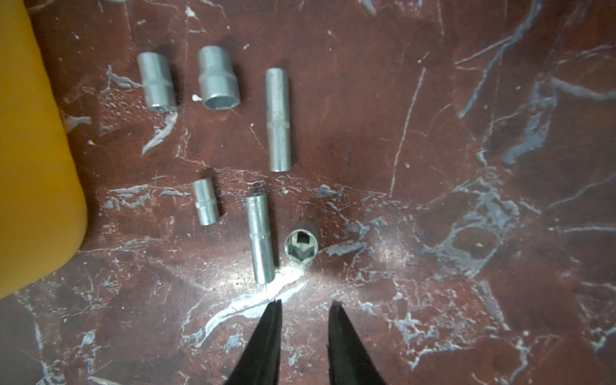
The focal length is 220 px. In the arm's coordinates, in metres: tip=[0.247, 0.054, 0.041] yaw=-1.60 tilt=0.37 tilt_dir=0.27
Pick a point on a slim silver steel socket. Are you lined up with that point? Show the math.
Slim silver steel socket: at (277, 79)
Spot straight below the gripper: (311, 274)
Error right in the image ≈ -0.016 m
Error up in the image ≈ 0.099 m
Image right, in the arm's axes = (cos(yaw), sin(yaw)) = (cos(-1.60), sin(-1.60)) = (-0.029, -1.000)
Image up, in the arm's axes = (-sin(yaw), cos(yaw)) = (1.000, -0.029)
Move = error right · image right + error up · image up = -0.016 · (-0.029, -1.000) + 0.099 · (1.000, -0.029) = (0.099, 0.013) m
Target = tip + move = (0.247, 0.054) + (0.099, 0.013) = (0.346, 0.067) m
Length of the move = √(0.099² + 0.013²) = 0.100 m
Lined up (within 0.02 m)? 0.100 ≥ 0.02, so no
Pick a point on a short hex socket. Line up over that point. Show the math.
Short hex socket: at (219, 87)
Spot straight below the gripper: (311, 274)
Error right in the image ≈ -0.043 m
Error up in the image ≈ 0.094 m
Image right, in the arm's axes = (cos(yaw), sin(yaw)) = (cos(-1.60), sin(-1.60)) = (-0.029, -1.000)
Image up, in the arm's axes = (-sin(yaw), cos(yaw)) = (1.000, -0.029)
Move = error right · image right + error up · image up = -0.043 · (-0.029, -1.000) + 0.094 · (1.000, -0.029) = (0.095, 0.040) m
Target = tip + move = (0.247, 0.054) + (0.095, 0.040) = (0.342, 0.094) m
Length of the move = √(0.095² + 0.040²) = 0.103 m
Lined up already (within 0.02 m)? 0.103 ≥ 0.02, so no
